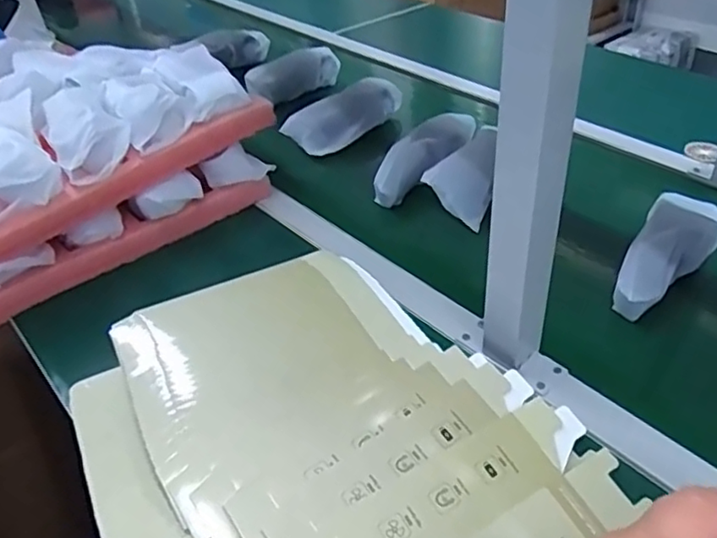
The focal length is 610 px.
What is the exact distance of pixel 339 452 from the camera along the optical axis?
0.45m

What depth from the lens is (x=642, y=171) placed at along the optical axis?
77.5cm

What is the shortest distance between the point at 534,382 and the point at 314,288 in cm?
21.6

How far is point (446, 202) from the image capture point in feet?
2.32

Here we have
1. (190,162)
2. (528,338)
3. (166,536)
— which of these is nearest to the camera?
(166,536)

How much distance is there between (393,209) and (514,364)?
1.004 ft

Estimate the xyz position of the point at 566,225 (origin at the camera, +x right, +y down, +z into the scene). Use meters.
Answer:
(0.233, -0.049, 0.673)

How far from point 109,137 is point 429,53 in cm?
187.9

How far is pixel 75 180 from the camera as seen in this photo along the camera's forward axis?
62.6cm

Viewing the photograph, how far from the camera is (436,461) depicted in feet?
1.47

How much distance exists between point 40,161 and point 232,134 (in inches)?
8.16

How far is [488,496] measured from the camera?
1.406 ft

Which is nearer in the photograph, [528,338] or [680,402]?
[528,338]

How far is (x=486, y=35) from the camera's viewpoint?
7.629 feet

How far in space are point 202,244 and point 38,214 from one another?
0.18 meters

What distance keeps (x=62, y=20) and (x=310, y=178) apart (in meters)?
1.00

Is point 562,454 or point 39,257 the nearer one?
point 562,454

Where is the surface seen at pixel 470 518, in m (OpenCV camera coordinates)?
(0.077, 0.172, 0.419)

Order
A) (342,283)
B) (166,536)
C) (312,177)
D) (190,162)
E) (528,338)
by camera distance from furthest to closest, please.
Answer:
(312,177), (190,162), (342,283), (528,338), (166,536)

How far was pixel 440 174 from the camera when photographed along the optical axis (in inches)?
27.95

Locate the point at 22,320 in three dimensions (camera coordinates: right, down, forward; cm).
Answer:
(-34.3, 5.2, 65.1)

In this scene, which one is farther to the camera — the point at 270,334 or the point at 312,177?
the point at 312,177

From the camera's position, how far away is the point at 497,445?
45.6 cm
